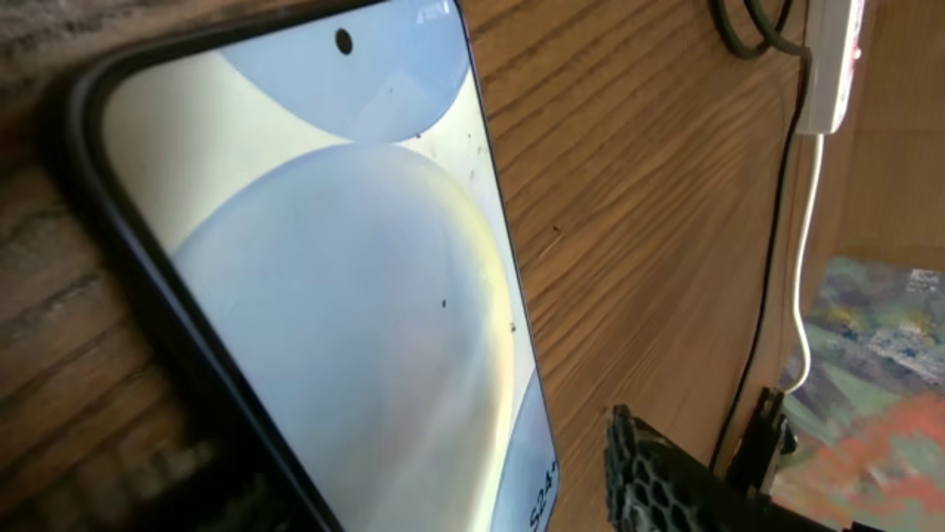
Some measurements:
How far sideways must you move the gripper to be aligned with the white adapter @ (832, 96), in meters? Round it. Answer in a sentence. Taken left-right from the claw, the white adapter @ (832, 96) is located 0.26 m right.
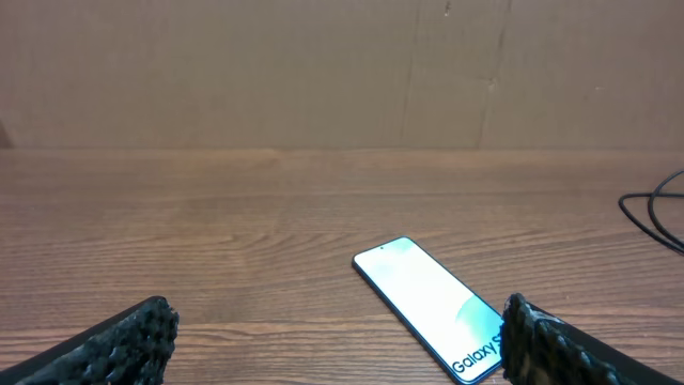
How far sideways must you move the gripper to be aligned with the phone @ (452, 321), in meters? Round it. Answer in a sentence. Taken left-right from the claw, the phone @ (452, 321) is located 0.09 m right.
